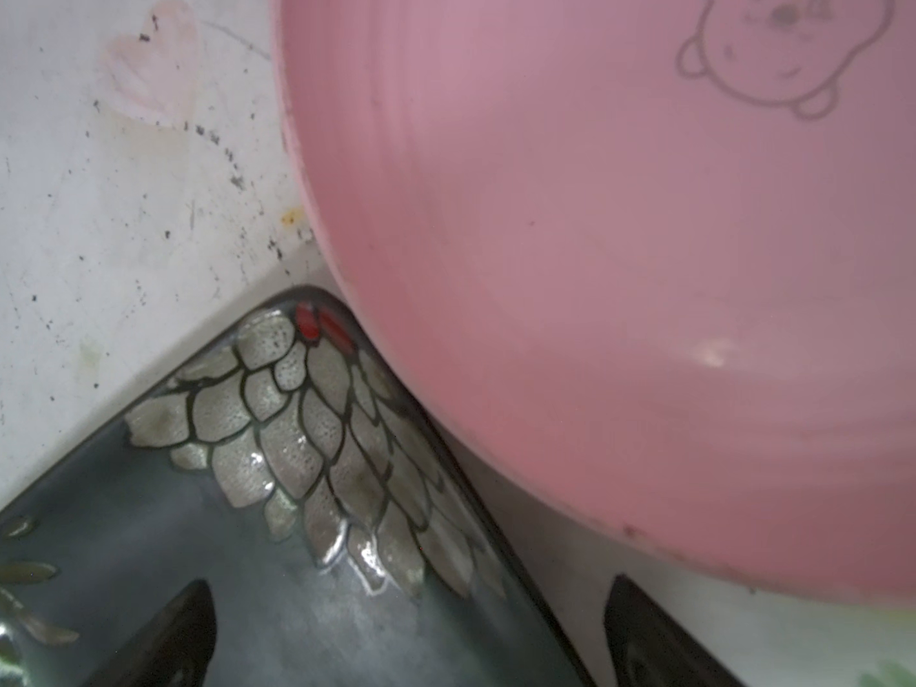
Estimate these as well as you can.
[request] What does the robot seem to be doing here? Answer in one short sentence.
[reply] It seems to be reaching toward the dark patterned dish next to the pink one, perhaps to pick it up.
[request] What's the forward offset of the pink plate near (640,247) from the fingertips along the tool axis? Measure in cm. Tell me briefly.
[reply] Approximately 3.4 cm.
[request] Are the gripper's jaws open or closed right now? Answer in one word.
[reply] Open
[request] State the up/down offset of the pink plate near (640,247) from the gripper's pointing line in the tool frame. Measure in cm. Tell me briefly.
[reply] It's 6.4 cm up.
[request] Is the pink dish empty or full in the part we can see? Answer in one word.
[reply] Empty
[request] The pink plate near (640,247): left or right of the hand? Tell me briefly.
[reply] Hmm, right.
